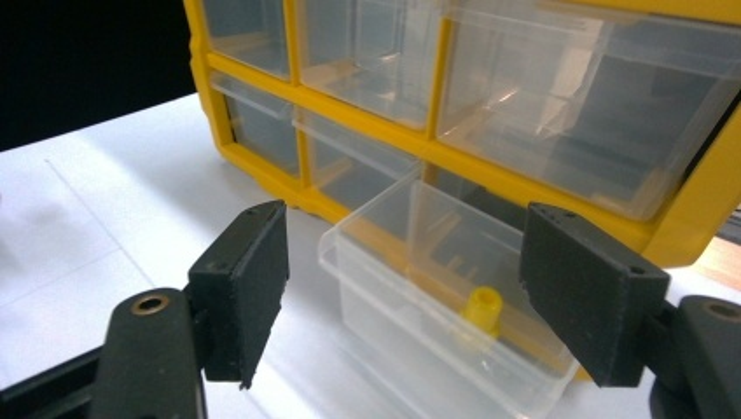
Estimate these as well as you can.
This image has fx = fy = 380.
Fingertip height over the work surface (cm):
16
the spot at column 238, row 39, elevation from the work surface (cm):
14
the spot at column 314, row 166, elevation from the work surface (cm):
5
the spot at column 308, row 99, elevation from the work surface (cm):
12
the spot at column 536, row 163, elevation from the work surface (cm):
13
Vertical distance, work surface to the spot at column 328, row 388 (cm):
0
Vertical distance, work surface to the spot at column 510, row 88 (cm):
16
